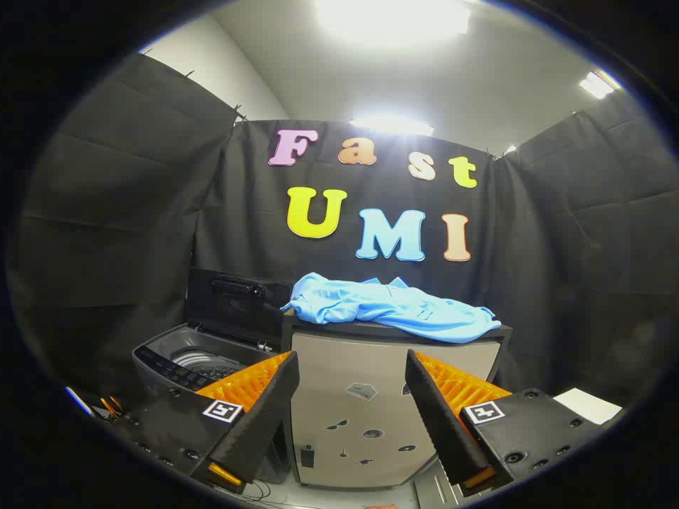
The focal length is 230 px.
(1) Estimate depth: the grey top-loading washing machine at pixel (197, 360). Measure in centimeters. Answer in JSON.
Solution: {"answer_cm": 58.0}
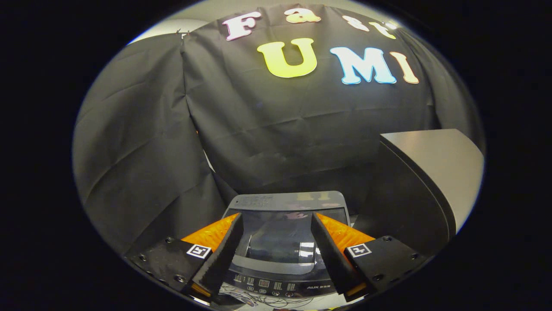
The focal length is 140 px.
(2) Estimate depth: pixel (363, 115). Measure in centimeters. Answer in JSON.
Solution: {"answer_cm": 66.7}
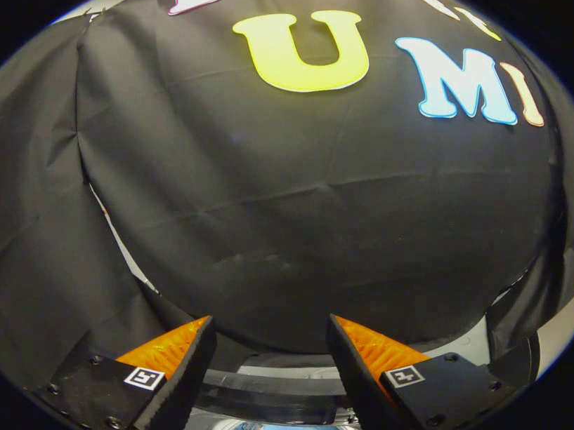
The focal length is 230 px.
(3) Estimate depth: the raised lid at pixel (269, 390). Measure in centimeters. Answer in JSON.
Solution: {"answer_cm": 25.4}
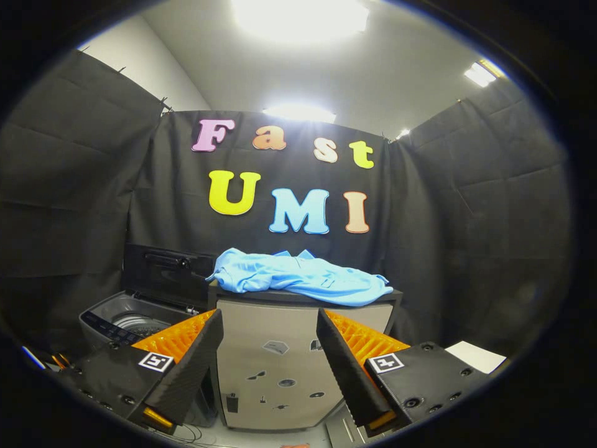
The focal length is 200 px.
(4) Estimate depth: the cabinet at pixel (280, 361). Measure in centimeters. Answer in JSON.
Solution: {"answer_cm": 32.0}
